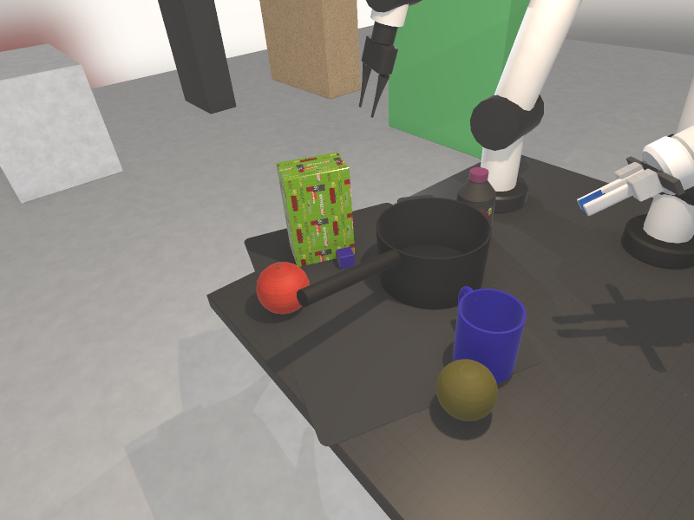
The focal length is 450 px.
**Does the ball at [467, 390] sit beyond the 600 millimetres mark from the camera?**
nope

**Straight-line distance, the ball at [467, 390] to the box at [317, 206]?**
Looks like 368 millimetres.

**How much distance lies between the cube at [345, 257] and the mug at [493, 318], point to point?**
I get 263 millimetres.

